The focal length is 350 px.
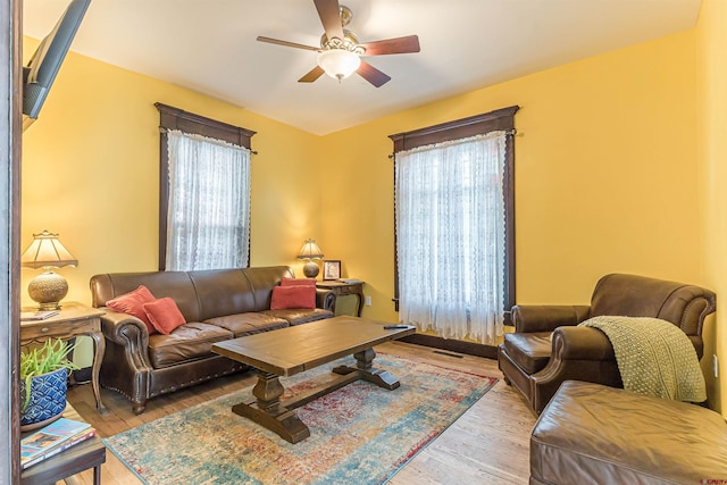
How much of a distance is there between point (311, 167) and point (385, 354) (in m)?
2.94

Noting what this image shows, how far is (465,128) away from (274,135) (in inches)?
98.5

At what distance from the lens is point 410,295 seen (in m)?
4.34

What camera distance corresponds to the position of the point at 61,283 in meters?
2.73

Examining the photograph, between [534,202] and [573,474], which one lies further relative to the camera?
[534,202]

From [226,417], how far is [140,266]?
196 centimetres

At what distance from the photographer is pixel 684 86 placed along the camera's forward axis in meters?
2.83

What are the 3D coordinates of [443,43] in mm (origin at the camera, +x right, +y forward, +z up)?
(682, 2998, 1692)

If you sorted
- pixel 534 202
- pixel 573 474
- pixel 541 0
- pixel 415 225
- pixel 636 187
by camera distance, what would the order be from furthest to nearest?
pixel 415 225
pixel 534 202
pixel 636 187
pixel 541 0
pixel 573 474

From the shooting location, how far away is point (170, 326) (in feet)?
9.79

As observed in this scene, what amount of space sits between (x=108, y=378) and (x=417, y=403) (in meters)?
2.43

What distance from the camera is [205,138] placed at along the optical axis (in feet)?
13.1

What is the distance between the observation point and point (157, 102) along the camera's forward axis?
363 cm

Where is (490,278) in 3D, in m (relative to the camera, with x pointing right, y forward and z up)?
(1.34, 3.72, -0.38)

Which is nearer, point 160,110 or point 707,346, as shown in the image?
point 707,346

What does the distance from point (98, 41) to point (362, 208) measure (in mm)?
3204

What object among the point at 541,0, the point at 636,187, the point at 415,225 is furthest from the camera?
the point at 415,225

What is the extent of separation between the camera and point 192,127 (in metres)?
3.90

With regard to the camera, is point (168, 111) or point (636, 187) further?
point (168, 111)

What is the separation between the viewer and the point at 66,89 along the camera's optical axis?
3.07m

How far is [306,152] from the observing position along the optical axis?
5.22 meters

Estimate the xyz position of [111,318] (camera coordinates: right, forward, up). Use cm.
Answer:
(-187, 262, -57)

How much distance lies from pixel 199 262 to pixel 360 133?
2726 mm
